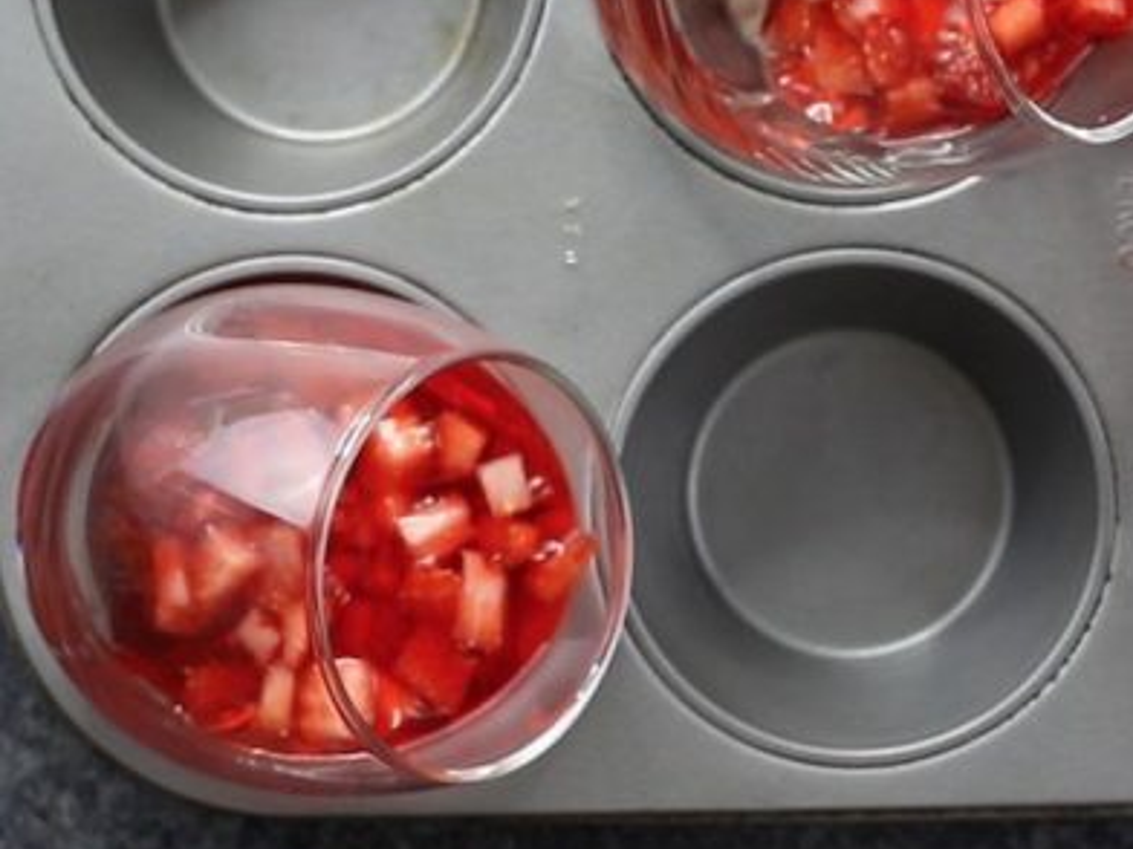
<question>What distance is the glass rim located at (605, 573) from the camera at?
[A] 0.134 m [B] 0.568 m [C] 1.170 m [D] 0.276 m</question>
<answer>B</answer>
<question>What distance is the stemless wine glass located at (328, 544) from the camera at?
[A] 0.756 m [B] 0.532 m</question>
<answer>B</answer>
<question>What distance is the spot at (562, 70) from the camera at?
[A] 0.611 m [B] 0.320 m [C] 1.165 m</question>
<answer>A</answer>
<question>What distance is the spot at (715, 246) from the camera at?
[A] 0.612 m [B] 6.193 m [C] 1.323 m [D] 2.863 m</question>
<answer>A</answer>
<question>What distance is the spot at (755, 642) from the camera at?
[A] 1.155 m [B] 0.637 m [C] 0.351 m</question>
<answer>B</answer>
